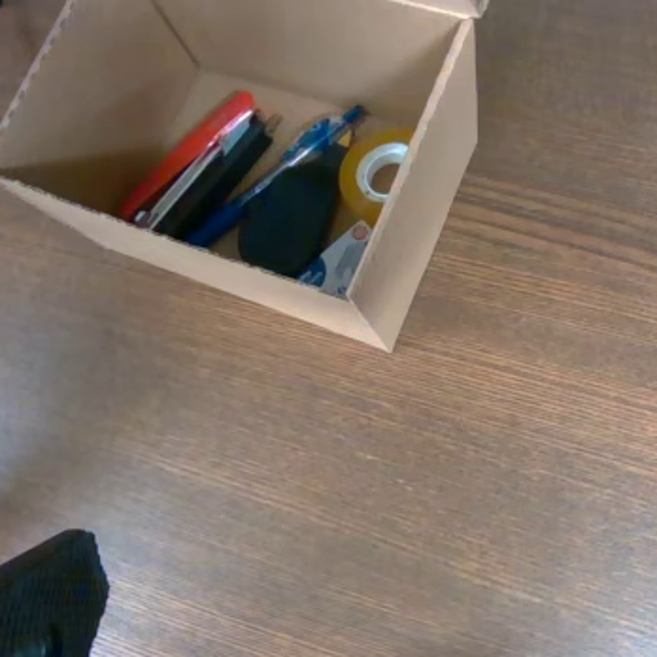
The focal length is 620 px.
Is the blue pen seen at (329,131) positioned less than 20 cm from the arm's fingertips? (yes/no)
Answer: no
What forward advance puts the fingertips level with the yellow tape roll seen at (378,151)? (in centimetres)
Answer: 28.1 cm
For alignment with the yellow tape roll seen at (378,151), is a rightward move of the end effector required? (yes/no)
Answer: no
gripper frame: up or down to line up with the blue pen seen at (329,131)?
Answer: up
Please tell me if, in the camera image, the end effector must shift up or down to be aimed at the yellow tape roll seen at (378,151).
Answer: up
